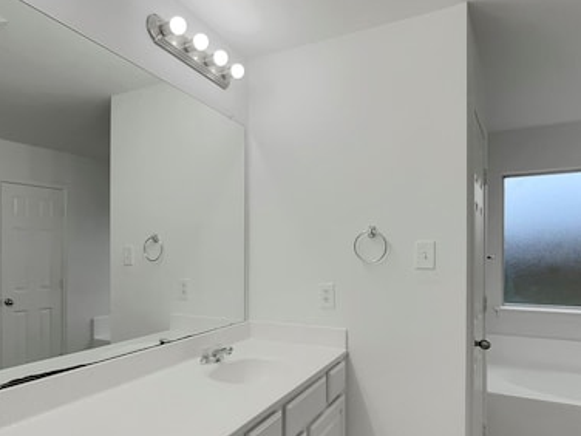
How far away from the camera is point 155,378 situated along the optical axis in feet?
4.94

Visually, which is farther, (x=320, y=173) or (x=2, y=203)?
(x=320, y=173)

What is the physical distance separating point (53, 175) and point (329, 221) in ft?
4.01

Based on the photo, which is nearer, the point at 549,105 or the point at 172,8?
the point at 172,8

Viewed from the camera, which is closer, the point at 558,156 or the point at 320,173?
the point at 320,173

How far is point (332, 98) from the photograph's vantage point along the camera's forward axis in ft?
6.89

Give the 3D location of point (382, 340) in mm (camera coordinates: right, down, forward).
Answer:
(401, 555, 1929)

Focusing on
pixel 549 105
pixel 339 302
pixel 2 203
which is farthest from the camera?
pixel 549 105

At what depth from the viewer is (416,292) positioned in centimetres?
188

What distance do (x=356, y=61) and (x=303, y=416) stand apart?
157 centimetres

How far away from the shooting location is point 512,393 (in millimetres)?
2722

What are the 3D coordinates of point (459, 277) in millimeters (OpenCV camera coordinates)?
(678, 249, 1809)

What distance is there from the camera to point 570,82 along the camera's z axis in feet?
9.15

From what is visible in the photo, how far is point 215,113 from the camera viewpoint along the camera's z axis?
6.77 ft

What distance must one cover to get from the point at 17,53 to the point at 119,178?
52 cm

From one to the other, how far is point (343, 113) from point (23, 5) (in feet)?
4.45

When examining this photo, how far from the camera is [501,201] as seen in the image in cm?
381

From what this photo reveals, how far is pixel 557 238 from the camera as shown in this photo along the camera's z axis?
372 cm

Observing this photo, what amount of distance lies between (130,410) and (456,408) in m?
1.31

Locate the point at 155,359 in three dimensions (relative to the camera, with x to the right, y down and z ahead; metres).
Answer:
(-0.53, 0.55, 1.58)

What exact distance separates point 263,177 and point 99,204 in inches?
37.7

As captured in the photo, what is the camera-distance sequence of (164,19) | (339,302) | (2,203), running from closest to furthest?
1. (2,203)
2. (164,19)
3. (339,302)

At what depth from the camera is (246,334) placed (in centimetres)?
217
